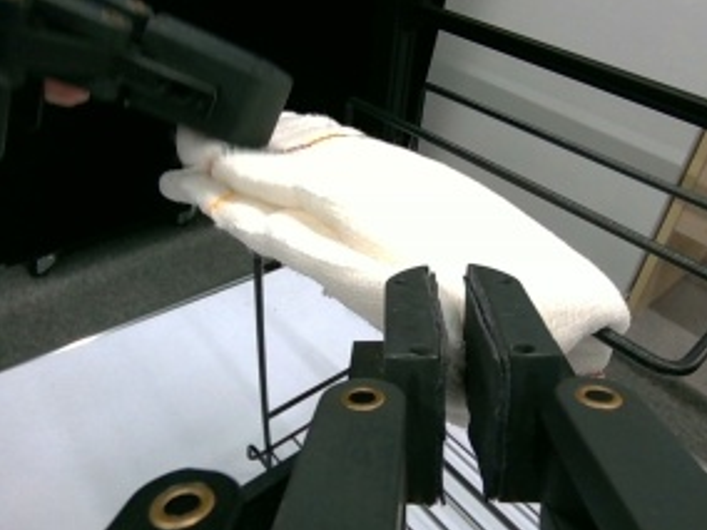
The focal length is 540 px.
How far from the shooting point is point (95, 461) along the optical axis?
394mm

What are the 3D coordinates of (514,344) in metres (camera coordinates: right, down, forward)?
(0.023, 0.011, 0.076)

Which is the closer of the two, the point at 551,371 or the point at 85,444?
the point at 551,371

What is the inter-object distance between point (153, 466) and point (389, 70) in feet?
3.93

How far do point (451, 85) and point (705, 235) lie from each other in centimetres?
83.6

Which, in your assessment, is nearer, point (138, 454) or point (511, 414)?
point (511, 414)

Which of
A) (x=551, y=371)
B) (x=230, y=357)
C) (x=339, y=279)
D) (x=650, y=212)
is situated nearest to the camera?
(x=551, y=371)

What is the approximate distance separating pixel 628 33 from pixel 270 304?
110.1 centimetres

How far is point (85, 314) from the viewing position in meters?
1.44

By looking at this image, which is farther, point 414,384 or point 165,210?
point 165,210

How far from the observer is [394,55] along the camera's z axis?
136.0 cm

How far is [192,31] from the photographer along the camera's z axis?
0.15m

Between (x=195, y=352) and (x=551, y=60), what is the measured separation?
0.91 metres

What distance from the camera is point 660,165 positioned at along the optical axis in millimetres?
1224

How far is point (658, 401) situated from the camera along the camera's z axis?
1.24 meters

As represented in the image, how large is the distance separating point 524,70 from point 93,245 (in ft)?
4.37

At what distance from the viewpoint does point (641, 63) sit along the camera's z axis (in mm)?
1172

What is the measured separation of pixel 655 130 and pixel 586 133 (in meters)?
0.18

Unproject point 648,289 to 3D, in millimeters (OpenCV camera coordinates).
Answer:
(820, 69, 1429)

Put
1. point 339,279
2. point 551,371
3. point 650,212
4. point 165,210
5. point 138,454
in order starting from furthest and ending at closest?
point 165,210 → point 650,212 → point 138,454 → point 339,279 → point 551,371

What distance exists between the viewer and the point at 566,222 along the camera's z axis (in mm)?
1484

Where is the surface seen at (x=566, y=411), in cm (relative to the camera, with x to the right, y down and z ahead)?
(2.6, 1.8, 6.3)

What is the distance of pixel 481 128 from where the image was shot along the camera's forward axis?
1611 mm
